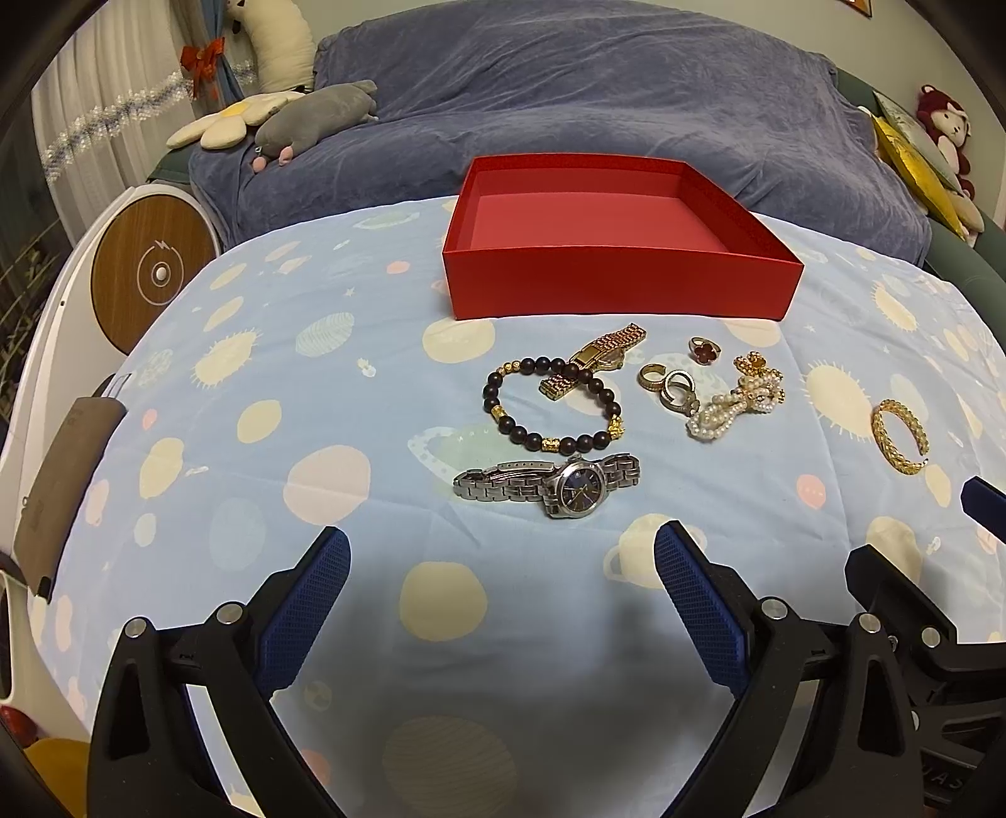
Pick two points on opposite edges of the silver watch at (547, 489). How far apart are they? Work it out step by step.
True size ~ 7.7 cm
Opposite edges: (462, 498), (638, 480)
Size in pixels = sqrt((638 - 462)**2 + (498 - 480)**2) = 177 px
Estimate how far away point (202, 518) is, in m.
0.164
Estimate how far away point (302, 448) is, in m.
0.190
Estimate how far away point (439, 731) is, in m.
0.106
